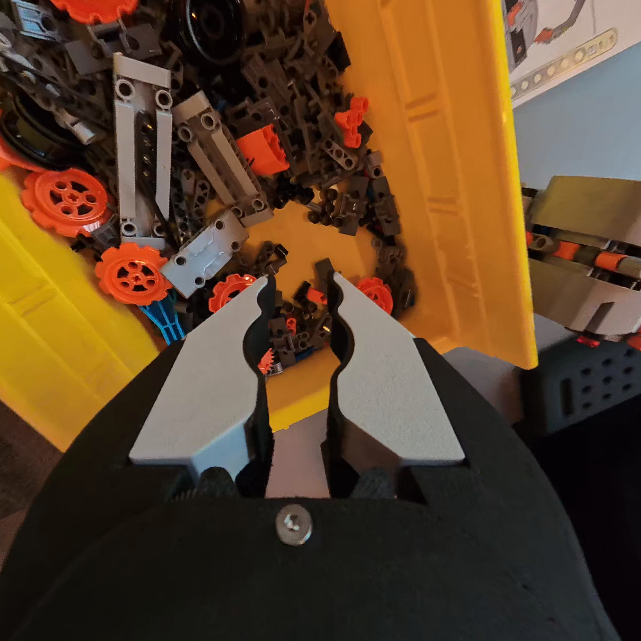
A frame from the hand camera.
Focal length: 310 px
What is the distance between the camera and the manual near [561, 3]?
(A) 3.8 inches
(B) 7.2 inches
(C) 2.0 inches
(D) 13.5 inches
-> B
What's the distance from my viewpoint to the spot at [296, 113]?
(A) 6.3 inches
(B) 4.3 inches
-> A
I'm checking: the half-built grey model near [593, 255] further than 8.4 inches from the camera?
(A) No
(B) Yes
-> A
How far into the scene is the yellow bin near [415, 125], counting from the camera?
(A) 4.2 inches
(B) 5.9 inches
-> B
camera to the spot at [326, 214] distance pls
(A) 13.6 inches
(B) 8.0 inches
(C) 4.8 inches
-> B
How far into the scene is the spot at [222, 458], counting from the camera?
(A) 4.6 inches
(B) 8.0 inches
(C) 2.7 inches
-> C
